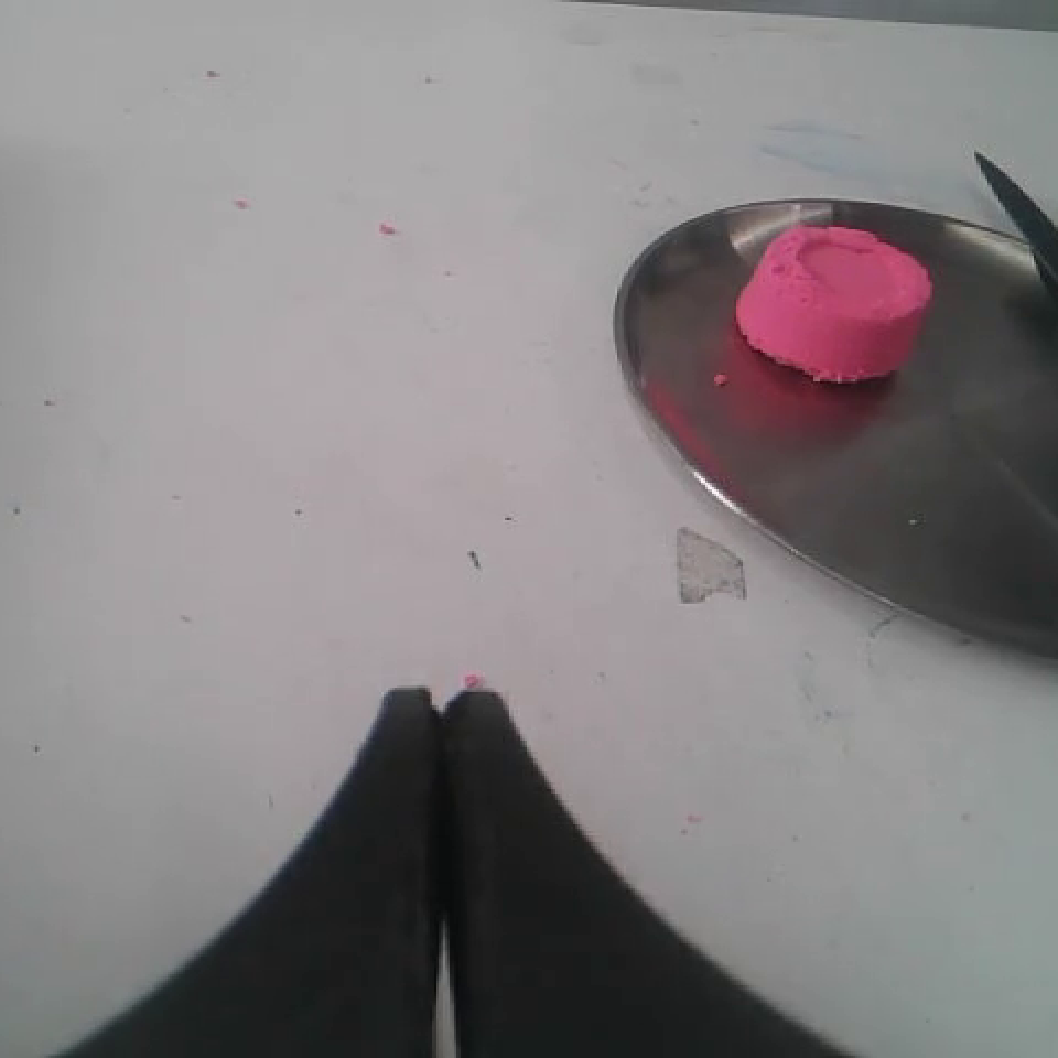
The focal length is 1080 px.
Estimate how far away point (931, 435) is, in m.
0.40
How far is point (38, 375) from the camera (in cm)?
35.9
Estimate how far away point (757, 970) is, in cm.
24.3
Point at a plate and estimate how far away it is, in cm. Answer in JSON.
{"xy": [964, 486], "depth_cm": 37.7}
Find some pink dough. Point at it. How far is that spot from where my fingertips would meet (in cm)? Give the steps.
Where the fingertips would meet: pixel (444, 769), depth ≈ 12.0 cm
Pink dough: pixel (832, 307), depth ≈ 39.5 cm
Ahead = object depth − fingertip depth = 39.5 − 12.0 = 27.5 cm
Right of the fingertips ≈ 14.4 cm
Down from the fingertips ≈ -9.4 cm
Total distance = √(ahead² + right² + down²) = √(27.5² + 14.4² + (-9.4)²) = 32.4 cm
